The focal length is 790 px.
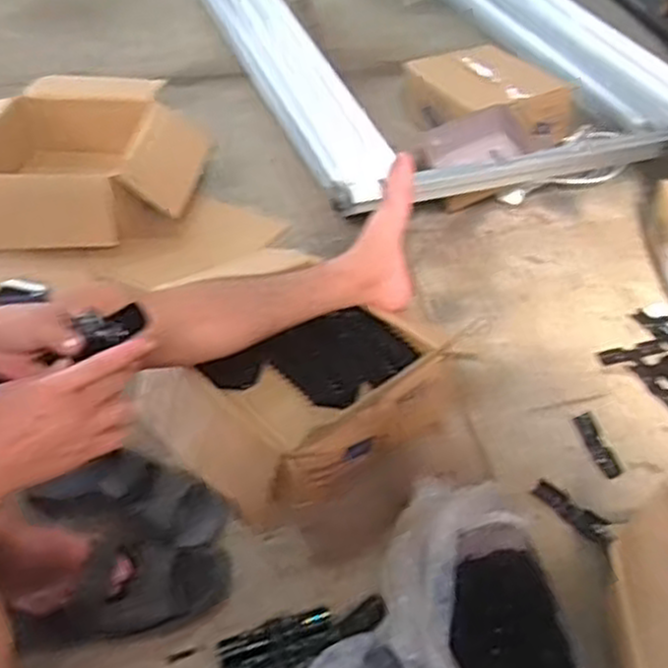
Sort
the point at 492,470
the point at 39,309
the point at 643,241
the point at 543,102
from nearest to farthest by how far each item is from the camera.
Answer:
1. the point at 39,309
2. the point at 492,470
3. the point at 643,241
4. the point at 543,102

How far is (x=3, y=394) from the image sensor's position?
2.417 ft

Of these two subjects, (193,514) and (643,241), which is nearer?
(193,514)

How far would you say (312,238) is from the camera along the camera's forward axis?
158.4cm

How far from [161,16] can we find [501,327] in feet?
5.289

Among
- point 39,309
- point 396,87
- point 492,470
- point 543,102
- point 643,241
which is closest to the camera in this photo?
point 39,309

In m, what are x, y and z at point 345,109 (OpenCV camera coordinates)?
(0.030, -0.433, 1.528)

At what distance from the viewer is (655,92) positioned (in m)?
1.599

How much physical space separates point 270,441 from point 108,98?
993mm

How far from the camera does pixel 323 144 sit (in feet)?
4.815

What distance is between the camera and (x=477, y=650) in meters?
0.908

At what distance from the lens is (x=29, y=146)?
5.712 feet

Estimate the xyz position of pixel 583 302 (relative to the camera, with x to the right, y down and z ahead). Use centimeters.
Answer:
(46.5, -6.0, 140.0)

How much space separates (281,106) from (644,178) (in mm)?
803

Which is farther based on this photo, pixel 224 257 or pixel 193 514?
pixel 224 257

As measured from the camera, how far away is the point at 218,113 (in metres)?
1.921

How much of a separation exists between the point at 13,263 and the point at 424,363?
0.799 m

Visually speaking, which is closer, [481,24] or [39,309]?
[39,309]

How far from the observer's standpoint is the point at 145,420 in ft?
4.071

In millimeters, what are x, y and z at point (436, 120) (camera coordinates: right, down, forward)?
(242, -492, 1787)

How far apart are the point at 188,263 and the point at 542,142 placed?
799 mm

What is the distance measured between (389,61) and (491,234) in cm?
81.2

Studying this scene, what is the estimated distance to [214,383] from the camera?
1168mm
